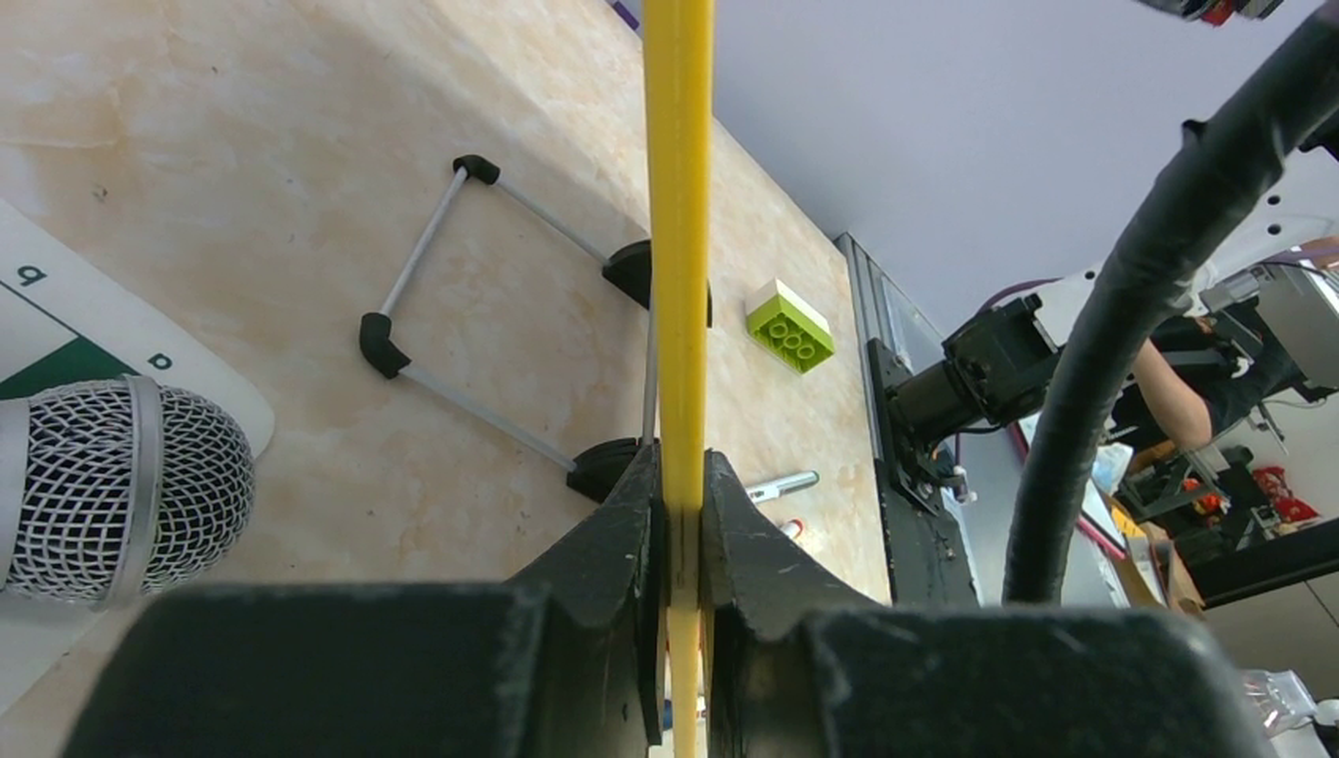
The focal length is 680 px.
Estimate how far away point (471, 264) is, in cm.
32.0
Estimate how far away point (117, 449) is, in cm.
14.2
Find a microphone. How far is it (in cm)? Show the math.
Location: (127, 474)
Endpoints: (127, 376), (127, 600)
Size in pixels = 600 - 376 = 224 px
Actual size ≈ 4.9 cm
Depth = focal length × actual size / size in pixels = 680 × 4.9 / 224 = 14.9 cm
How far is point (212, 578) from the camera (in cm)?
18.0
